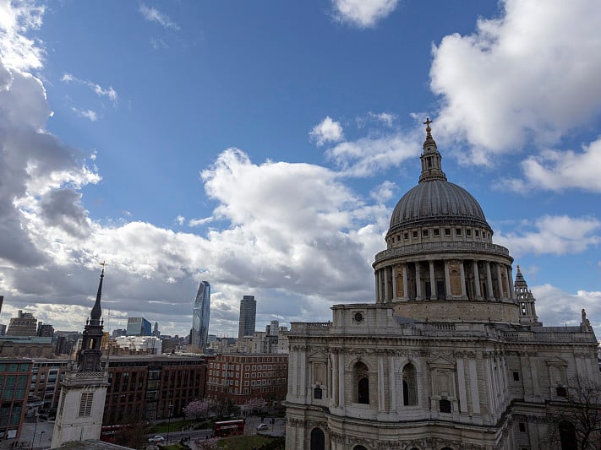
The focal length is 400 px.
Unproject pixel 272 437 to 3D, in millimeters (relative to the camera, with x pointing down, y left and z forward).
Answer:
(32819, 4304, 60870)

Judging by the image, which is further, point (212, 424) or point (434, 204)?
point (212, 424)

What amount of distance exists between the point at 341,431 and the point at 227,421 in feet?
115

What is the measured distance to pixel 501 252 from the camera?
57.1 meters

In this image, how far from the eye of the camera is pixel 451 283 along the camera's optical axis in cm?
5427

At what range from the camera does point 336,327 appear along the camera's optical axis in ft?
136

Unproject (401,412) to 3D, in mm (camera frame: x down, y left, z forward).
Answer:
(17444, -9413, 37019)

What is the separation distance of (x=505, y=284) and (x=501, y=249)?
16.6 feet

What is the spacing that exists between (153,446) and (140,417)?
888cm

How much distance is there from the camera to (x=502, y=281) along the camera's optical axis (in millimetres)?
56119

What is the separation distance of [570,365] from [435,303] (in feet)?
52.1

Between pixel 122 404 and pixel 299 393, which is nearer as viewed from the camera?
pixel 299 393

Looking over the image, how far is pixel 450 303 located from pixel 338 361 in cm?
2066

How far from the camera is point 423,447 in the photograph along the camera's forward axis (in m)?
36.9

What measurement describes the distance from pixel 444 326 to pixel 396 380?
7666mm

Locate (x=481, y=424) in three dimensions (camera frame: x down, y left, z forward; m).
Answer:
(17.88, -16.19, 35.87)

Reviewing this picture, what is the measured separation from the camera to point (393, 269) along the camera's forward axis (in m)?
59.5

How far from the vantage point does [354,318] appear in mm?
40865

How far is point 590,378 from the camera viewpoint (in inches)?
1791

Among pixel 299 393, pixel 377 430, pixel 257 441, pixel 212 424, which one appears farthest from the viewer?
pixel 212 424

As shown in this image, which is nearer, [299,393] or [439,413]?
[439,413]

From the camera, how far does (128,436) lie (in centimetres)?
5349

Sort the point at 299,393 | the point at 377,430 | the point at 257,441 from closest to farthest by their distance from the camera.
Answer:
the point at 377,430 < the point at 299,393 < the point at 257,441
